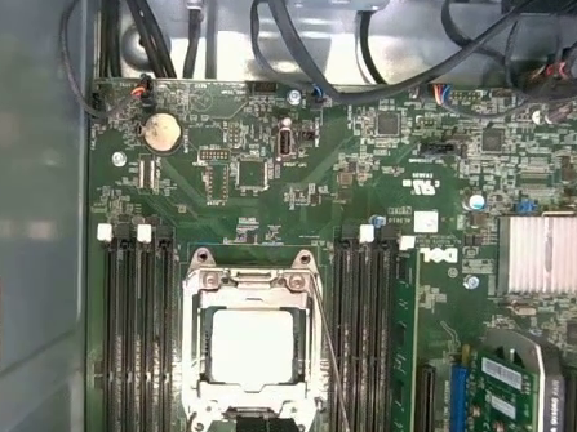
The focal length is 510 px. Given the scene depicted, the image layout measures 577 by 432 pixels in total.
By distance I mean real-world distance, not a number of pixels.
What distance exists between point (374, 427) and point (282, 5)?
0.222m

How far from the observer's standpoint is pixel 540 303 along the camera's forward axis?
299mm

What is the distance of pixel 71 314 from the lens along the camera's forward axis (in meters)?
0.251

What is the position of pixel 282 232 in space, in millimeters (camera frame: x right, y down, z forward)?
(-4, 10, 284)

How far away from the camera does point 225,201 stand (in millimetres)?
281

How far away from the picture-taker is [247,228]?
0.925 feet

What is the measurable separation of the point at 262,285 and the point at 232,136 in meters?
0.084

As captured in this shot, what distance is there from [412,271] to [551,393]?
0.079 m

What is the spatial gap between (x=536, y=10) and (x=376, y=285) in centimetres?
15.3

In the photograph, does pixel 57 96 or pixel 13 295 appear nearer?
pixel 13 295

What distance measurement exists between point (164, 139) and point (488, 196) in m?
0.182

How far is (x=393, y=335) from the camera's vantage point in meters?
0.283

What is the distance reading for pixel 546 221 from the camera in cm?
28.9

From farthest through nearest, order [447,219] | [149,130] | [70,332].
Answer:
[447,219], [149,130], [70,332]

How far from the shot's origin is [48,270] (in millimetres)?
220

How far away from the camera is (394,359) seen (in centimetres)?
28.0

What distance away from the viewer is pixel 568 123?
30.4 cm

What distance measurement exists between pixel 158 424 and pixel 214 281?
86 millimetres

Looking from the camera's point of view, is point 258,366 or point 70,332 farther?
point 258,366

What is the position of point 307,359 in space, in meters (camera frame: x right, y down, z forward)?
(0.010, 0.078, 0.277)

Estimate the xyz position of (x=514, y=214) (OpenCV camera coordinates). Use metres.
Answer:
(0.126, 0.000, 0.298)

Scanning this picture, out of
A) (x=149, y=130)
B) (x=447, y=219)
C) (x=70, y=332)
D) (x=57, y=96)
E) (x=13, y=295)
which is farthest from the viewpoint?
(x=447, y=219)

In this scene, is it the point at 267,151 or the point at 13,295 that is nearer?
the point at 13,295
